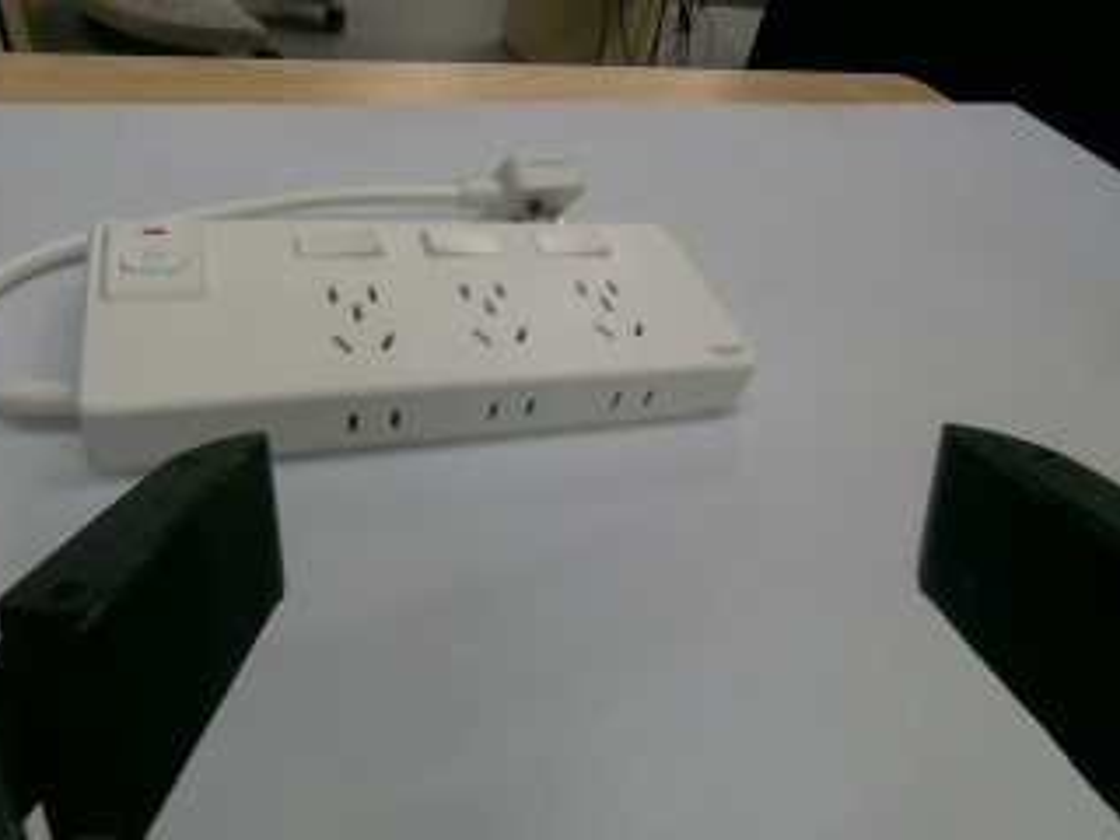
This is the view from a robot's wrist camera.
**Trading the positions of the power strip and the plug, which of them, the power strip or the plug, moves to the right?**
the power strip

**If a person described the power strip as being to the left of the plug here, did they make an error?**
no

